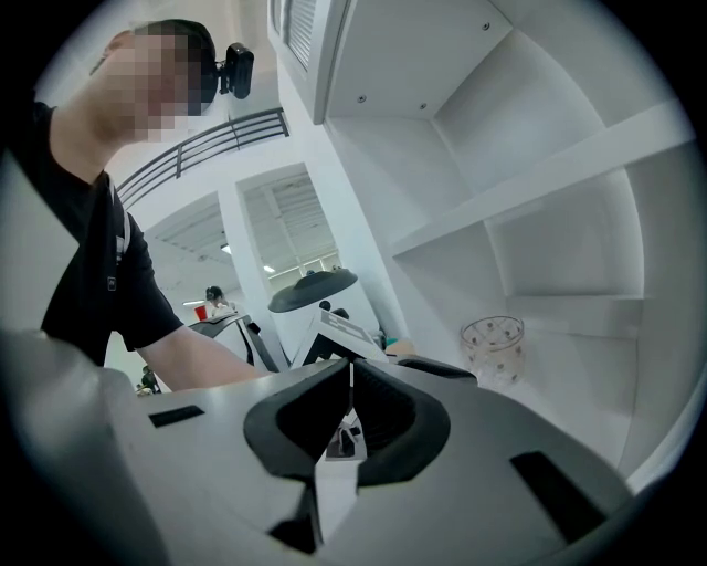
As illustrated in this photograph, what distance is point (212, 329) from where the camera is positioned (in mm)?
639

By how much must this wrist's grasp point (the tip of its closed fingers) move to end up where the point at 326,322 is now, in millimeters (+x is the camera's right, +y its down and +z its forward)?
(-16, -20, 29)

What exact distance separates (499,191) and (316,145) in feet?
4.70

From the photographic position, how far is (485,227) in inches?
10.54

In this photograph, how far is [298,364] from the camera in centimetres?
11.9

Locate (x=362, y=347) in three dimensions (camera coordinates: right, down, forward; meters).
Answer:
(0.006, 0.049, 0.119)

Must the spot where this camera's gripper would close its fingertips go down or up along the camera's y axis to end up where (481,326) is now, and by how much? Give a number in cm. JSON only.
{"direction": "down", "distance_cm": 2.6}

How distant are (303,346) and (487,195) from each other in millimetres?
163

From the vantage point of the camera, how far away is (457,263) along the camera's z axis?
0.24 m

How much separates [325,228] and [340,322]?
409.3cm

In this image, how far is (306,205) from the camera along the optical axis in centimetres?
275.8

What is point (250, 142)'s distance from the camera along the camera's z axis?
5.361ft

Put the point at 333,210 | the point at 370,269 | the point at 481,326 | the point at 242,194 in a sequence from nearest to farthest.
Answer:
the point at 481,326 → the point at 370,269 → the point at 333,210 → the point at 242,194

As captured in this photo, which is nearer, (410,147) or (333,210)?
(410,147)

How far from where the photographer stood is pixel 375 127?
214 mm

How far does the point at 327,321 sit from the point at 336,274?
0.71m

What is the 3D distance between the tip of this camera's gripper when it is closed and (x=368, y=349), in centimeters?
2.3

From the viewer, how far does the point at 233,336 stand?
0.74 m

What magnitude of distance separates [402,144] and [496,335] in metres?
0.39

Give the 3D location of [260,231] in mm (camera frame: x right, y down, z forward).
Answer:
(-1820, -978, 2910)

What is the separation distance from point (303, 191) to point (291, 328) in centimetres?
234.6

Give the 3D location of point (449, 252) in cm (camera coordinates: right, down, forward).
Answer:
(14.4, -4.5, 23.2)

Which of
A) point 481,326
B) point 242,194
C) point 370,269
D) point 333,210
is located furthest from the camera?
point 242,194

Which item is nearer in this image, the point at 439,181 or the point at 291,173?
the point at 439,181

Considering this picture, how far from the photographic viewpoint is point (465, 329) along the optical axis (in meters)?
0.24

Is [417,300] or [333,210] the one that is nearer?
[417,300]

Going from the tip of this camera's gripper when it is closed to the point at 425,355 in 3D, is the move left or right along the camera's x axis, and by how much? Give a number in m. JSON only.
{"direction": "right", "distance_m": 0.112}
